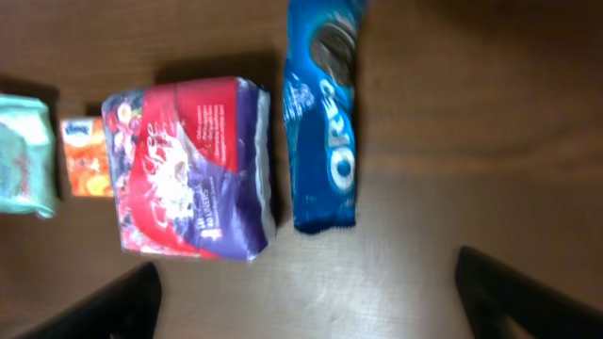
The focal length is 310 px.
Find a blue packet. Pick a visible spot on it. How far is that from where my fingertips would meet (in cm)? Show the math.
Where the fingertips would meet: at (298, 280), depth ≈ 9.5 cm
Blue packet: at (323, 19), depth ≈ 20.1 cm
Ahead = object depth − fingertip depth = 20.1 − 9.5 = 10.6 cm
Right of the fingertips ≈ 1.7 cm
Down from the fingertips ≈ -13.3 cm
Straight-line distance = √(ahead² + right² + down²) = √(10.6² + 1.7² + (-13.3)²) = 17.1 cm
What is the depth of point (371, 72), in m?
0.229
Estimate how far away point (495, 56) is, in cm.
20.6
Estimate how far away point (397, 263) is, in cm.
24.7
